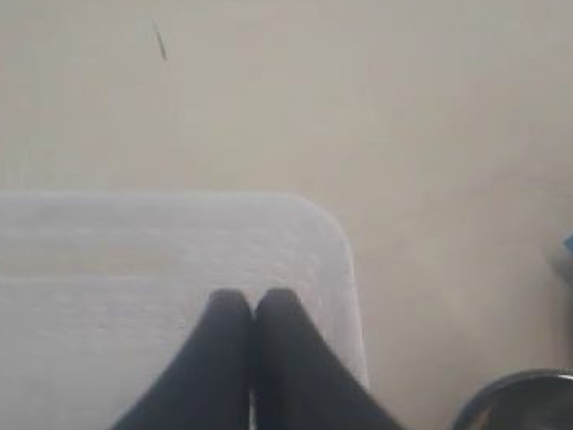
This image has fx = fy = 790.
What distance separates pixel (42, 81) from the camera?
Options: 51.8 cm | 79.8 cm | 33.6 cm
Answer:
33.6 cm
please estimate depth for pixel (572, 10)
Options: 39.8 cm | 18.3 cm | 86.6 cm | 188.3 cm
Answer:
39.8 cm
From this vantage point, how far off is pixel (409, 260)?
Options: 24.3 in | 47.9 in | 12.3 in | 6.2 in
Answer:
12.3 in
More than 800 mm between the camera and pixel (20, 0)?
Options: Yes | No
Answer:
No
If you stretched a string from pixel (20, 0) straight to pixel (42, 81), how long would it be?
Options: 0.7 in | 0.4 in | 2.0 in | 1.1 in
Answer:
2.0 in
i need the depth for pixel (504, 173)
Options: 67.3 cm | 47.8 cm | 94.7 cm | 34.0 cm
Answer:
34.0 cm
